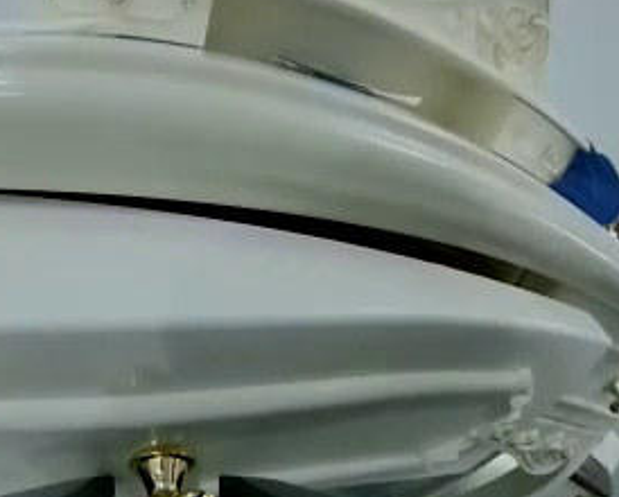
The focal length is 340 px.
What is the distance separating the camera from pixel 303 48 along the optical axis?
1.416 ft

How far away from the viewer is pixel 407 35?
1.245 feet

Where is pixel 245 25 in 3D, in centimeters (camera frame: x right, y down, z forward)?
(-5.5, -25.6, 37.2)

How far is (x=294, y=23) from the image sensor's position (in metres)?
0.381

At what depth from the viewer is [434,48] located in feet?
1.299

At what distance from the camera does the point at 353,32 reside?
0.393 meters

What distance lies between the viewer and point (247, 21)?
1.199ft

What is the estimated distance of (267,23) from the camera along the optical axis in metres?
0.378

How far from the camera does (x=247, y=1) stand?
0.332 metres

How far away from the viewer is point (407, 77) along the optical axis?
18.60 inches
